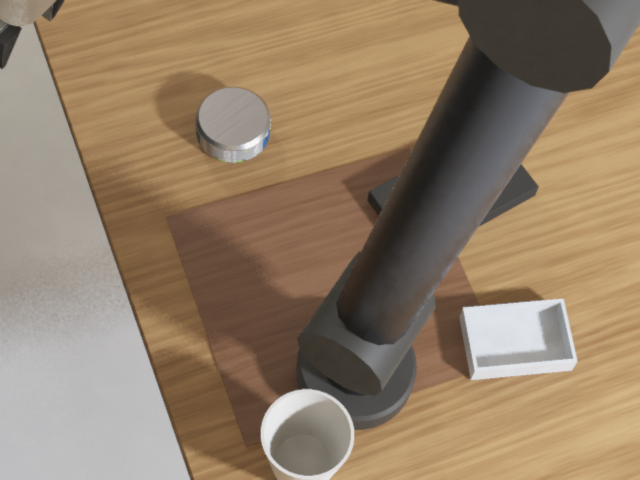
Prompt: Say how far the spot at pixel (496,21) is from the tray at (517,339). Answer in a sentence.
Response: It comes to 0.75m.

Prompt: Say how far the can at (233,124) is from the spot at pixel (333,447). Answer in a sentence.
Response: It comes to 0.39m.

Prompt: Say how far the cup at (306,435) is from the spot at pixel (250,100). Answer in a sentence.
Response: It comes to 0.39m.

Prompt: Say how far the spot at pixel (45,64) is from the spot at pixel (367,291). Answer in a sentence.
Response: It comes to 1.52m.

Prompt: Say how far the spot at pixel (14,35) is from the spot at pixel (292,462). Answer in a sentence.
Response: It comes to 0.52m.

